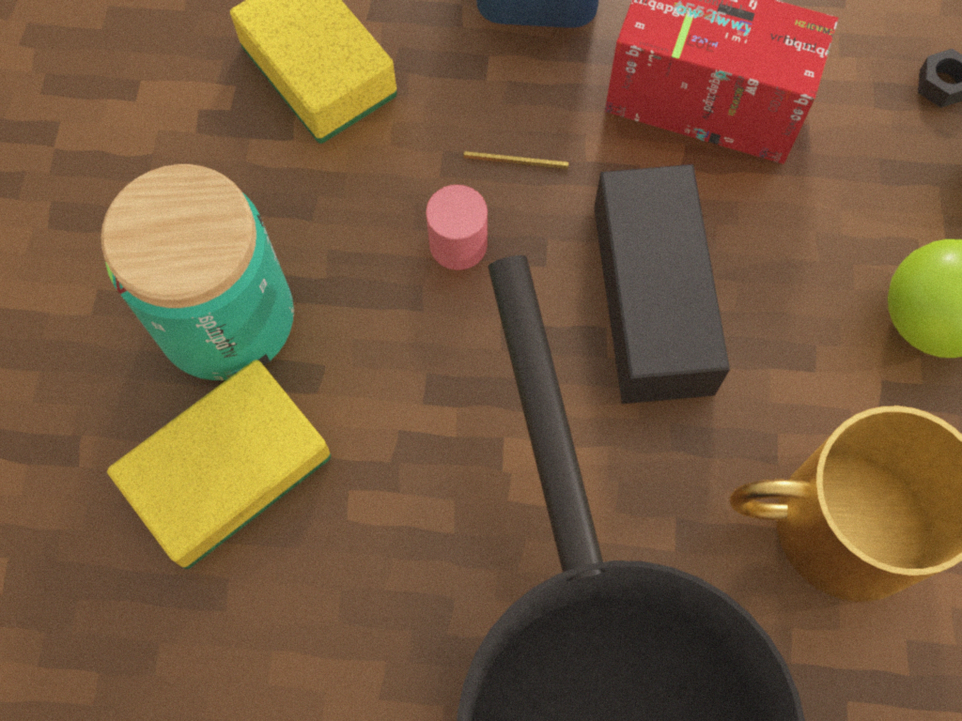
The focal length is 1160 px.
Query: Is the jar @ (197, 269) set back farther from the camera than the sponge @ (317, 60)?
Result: no
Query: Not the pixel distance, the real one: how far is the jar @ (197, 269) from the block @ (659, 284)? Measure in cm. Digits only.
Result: 26.8
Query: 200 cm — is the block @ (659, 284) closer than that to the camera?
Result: yes
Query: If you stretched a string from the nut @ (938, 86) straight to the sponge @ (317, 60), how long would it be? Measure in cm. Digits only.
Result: 41.5
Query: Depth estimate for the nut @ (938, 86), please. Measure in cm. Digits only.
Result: 77.6
